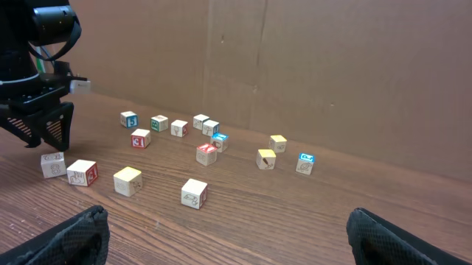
> If the camera were rotated 180 degrees about its viewing axis, would the red-lettered cube at pixel (141, 135) appear to the right of the gripper?
yes
> What sign is the red-lettered cube at pixel (141, 135)'s horizontal offset from centre if leftward counts as positive, negative or positive?
positive
